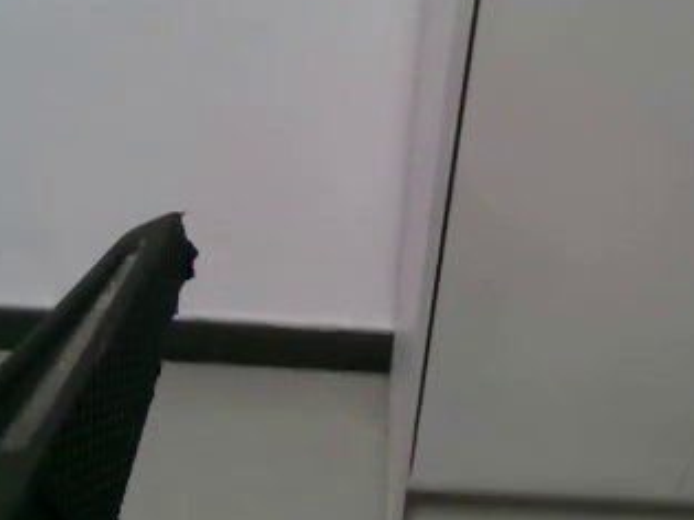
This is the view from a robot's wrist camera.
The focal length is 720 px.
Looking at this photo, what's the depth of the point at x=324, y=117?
approx. 29.8 inches

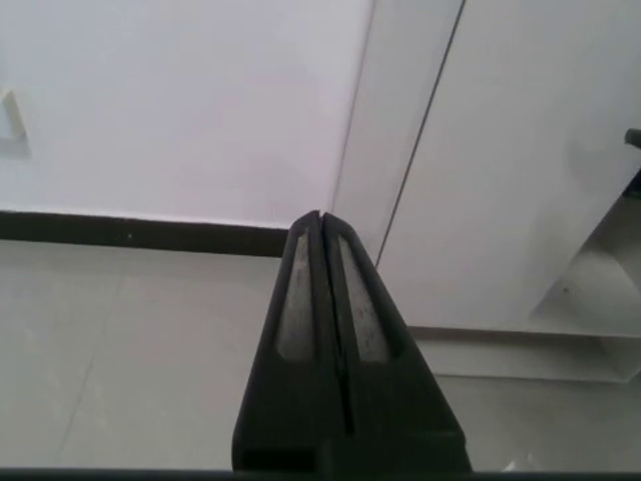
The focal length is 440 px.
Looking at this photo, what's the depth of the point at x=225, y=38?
approx. 25.5 inches

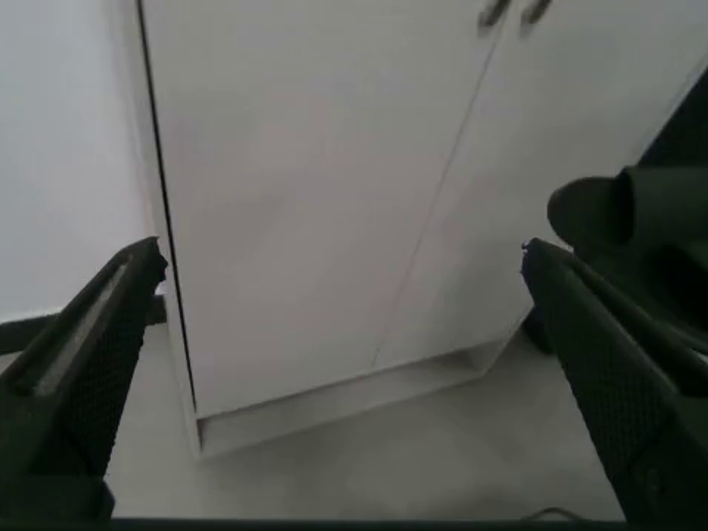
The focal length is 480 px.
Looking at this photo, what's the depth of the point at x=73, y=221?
approx. 25.1 inches

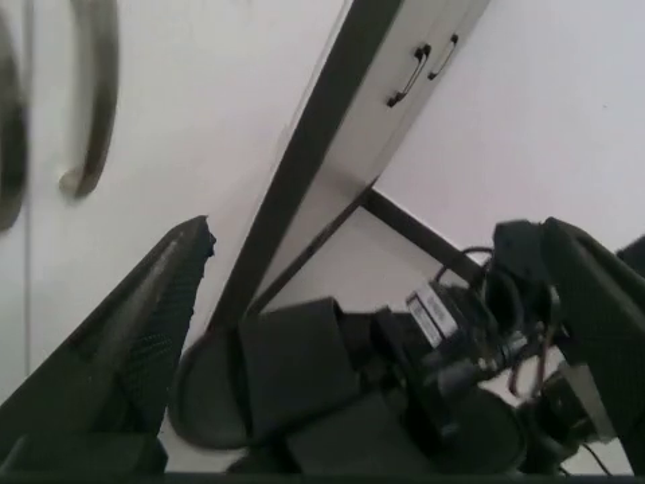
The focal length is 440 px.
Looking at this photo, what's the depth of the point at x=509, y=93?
approx. 35.8 inches

